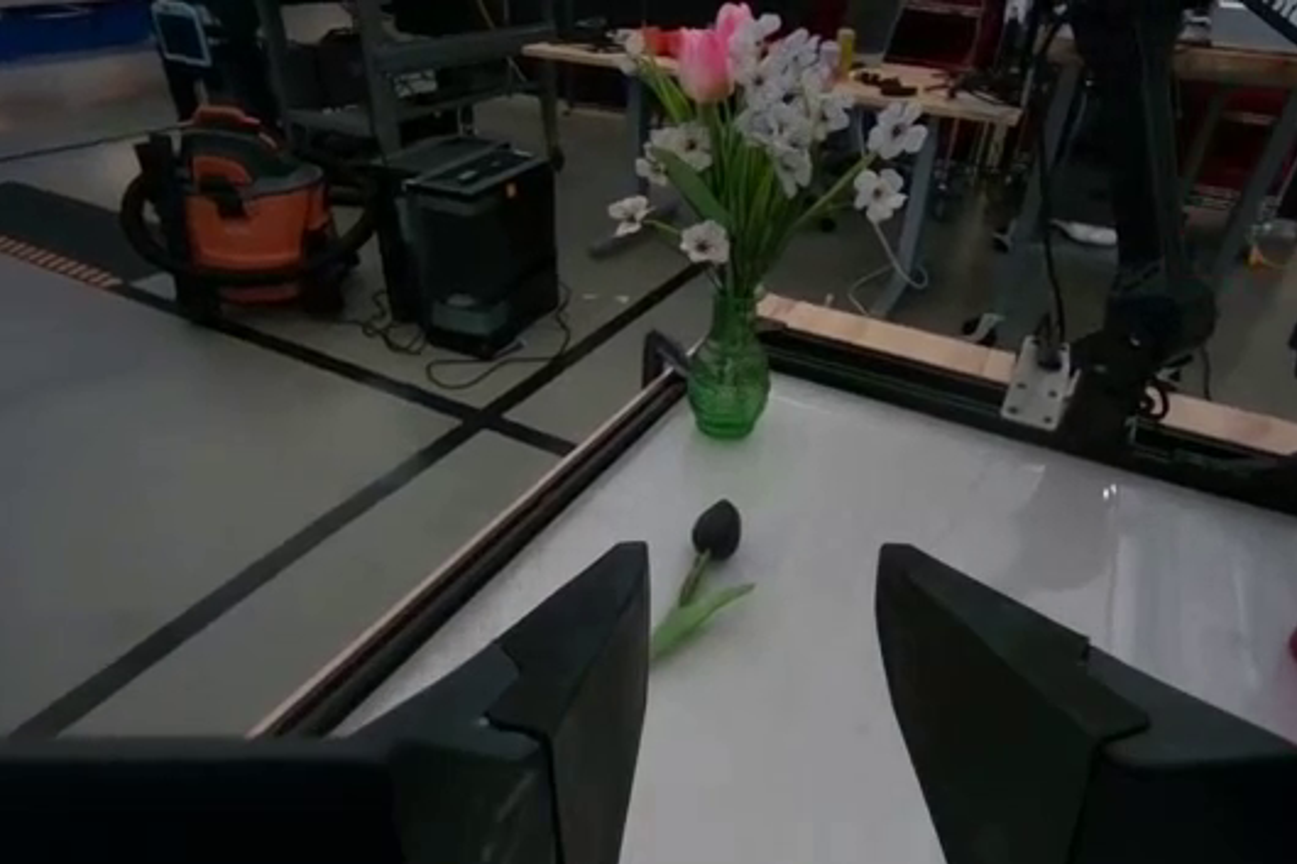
The real-world width of the vase seen at 730,370 is close to 66 millimeters.
From the pink tulip seen at 703,47 to the vase seen at 730,370 it is 258 millimeters.
Looking through the camera, the vase seen at 730,370 is about 678 millimeters away.
